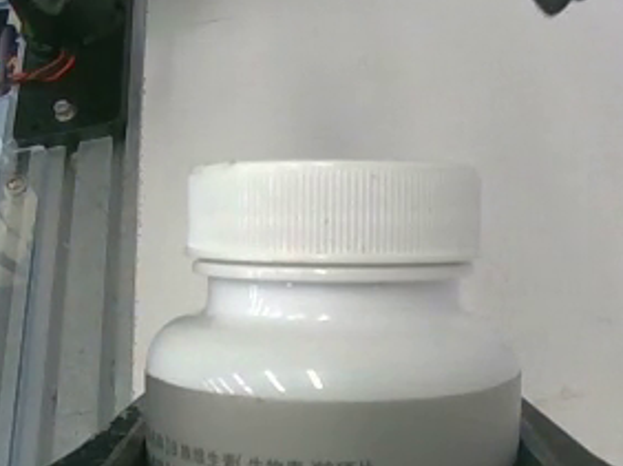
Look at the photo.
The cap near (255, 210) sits 10 cm from the camera.
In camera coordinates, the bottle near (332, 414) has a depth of 9 cm.
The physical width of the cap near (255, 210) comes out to 1 cm.
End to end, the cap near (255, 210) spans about 4 cm.
